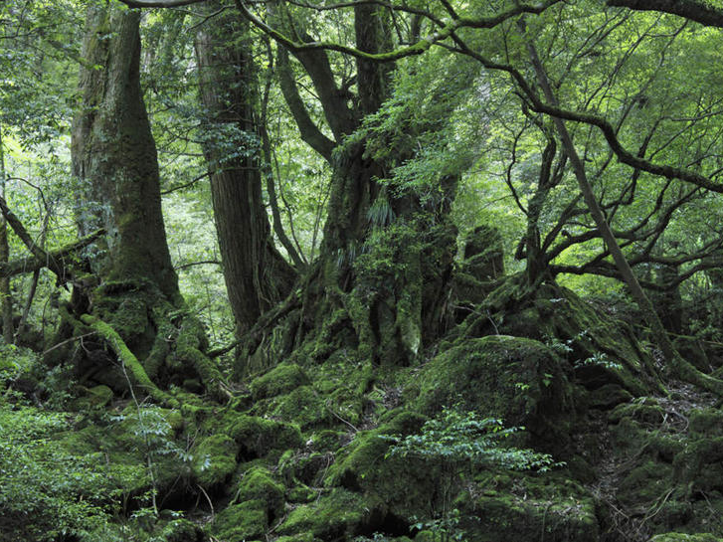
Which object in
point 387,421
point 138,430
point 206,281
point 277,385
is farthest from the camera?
point 206,281

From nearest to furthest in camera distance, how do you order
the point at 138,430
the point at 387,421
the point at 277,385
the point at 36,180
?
the point at 138,430
the point at 387,421
the point at 277,385
the point at 36,180

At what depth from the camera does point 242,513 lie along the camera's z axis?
15.4 ft

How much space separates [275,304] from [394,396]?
4.00 meters

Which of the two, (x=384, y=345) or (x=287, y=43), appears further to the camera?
(x=384, y=345)

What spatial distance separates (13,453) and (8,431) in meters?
0.25

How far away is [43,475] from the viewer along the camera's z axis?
3.76m

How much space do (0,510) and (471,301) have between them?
670cm

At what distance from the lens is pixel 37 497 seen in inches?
144

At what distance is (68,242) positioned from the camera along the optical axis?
881cm

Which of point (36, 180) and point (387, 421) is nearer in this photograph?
point (387, 421)

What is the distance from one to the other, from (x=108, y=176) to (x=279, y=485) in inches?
226

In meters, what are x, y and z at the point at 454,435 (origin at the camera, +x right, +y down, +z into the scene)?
(0.64, 1.13, 3.97)

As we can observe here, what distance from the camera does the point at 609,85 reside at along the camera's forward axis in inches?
265

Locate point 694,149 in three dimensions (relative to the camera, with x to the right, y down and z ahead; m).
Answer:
(4.60, -1.67, 7.99)

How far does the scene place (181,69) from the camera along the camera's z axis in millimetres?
10567

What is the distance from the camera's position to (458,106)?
7240mm

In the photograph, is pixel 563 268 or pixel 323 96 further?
pixel 323 96

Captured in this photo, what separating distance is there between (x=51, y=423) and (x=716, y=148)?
877 centimetres

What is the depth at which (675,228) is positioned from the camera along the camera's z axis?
879 cm

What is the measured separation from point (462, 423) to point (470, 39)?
4.02 metres

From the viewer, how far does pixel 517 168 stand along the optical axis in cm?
1488

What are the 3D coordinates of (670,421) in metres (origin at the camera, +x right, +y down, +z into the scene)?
(3.20, 1.55, 5.98)
